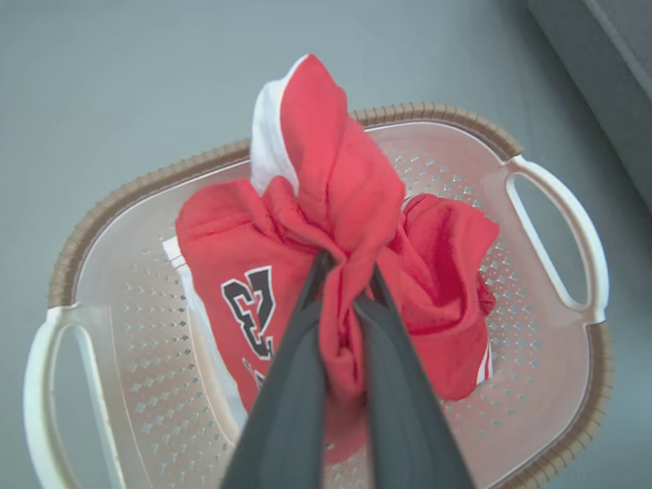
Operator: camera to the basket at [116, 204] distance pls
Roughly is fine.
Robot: 7 inches.
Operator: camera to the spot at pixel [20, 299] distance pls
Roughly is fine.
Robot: 13 inches.
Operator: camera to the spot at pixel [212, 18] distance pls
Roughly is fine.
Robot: 16 inches.
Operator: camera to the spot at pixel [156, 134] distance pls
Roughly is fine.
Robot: 15 inches.
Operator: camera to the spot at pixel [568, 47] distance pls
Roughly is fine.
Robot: 13 inches.
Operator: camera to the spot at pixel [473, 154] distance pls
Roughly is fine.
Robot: 9 inches.
